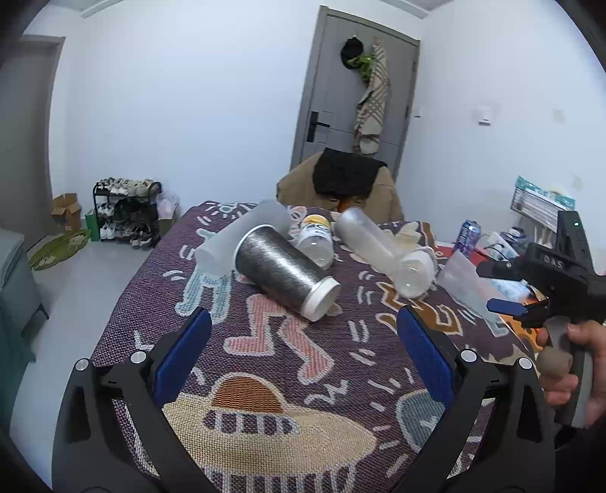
farther one between the patterned tablecloth @ <265, 360> and the brown coat @ <298, 186> = The brown coat
distance from camera to the frosted cup @ <222, 245> = 328 millimeters
camera-to-shoe rack @ <127, 212> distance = 1458 millimeters
pixel <360, 79> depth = 1423 millimeters
line length the dark grey glittery cup @ <282, 273> to the brown coat @ <298, 186> = 851 millimeters
d(the shoe rack @ <127, 212>, the frosted cup @ <222, 245>) = 1725 millimeters
depth of the yellow-capped bottle @ <316, 241> = 394 millimeters
deeper object, pixel <202, 78> vs the dark grey glittery cup @ <282, 273> = Pixel <202, 78>
